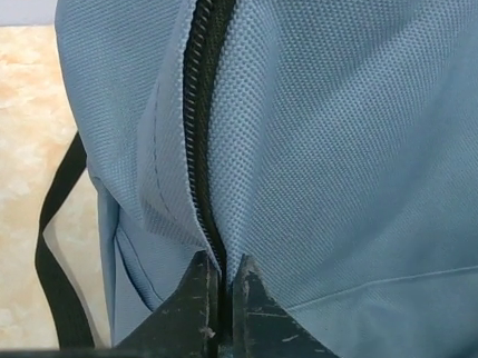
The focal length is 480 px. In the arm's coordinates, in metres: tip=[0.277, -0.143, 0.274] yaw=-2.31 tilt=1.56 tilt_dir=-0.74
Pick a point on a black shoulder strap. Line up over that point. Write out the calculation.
Black shoulder strap: at (51, 261)
Spot straight below the gripper: (226, 268)
Gap right in the picture ~ -0.102 m
Gap up in the picture ~ 0.148 m
Picture right, in the arm's axes = (cos(yaw), sin(yaw)) = (cos(-2.31), sin(-2.31)) = (-0.674, -0.739)
Picture up, in the arm's axes = (-sin(yaw), cos(yaw)) = (0.739, -0.674)
Move = gap right * picture right + gap up * picture up = -0.102 * (-0.674, -0.739) + 0.148 * (0.739, -0.674) = (0.178, -0.024) m
New position = tip + move = (0.277, -0.143) + (0.178, -0.024) = (0.455, -0.167) m
Length of the move = sqrt(0.178**2 + (-0.024)**2) = 0.180 m
Lined up to begin with (within 0.02 m)? 0.180 >= 0.02, so no
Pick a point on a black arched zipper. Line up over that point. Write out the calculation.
Black arched zipper: at (205, 72)
Spot straight below the gripper: (226, 268)
Gap right in the picture ~ -0.017 m
Gap up in the picture ~ 0.011 m
Picture right, in the arm's axes = (cos(yaw), sin(yaw)) = (cos(-2.31), sin(-2.31)) = (-0.674, -0.739)
Picture up, in the arm's axes = (-sin(yaw), cos(yaw)) = (0.739, -0.674)
Move = gap right * picture right + gap up * picture up = -0.017 * (-0.674, -0.739) + 0.011 * (0.739, -0.674) = (0.020, 0.005) m
New position = tip + move = (0.277, -0.143) + (0.020, 0.005) = (0.297, -0.138) m
Length of the move = sqrt(0.020**2 + 0.005**2) = 0.021 m
Lined up to begin with (within 0.02 m)? 0.021 >= 0.02, so no
